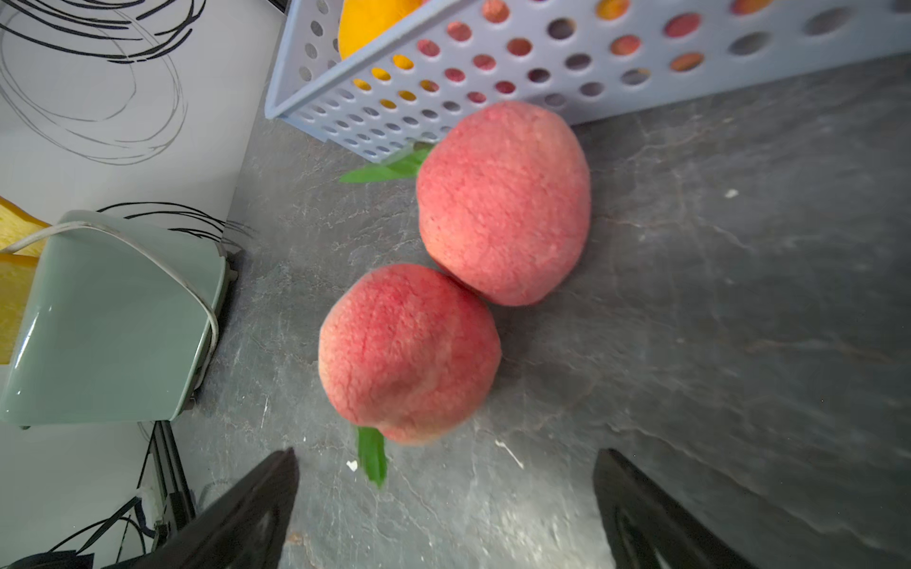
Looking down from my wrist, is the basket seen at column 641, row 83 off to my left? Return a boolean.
False
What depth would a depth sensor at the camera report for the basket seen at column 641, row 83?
About 4.5 inches.
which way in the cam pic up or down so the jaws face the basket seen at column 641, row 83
Up.
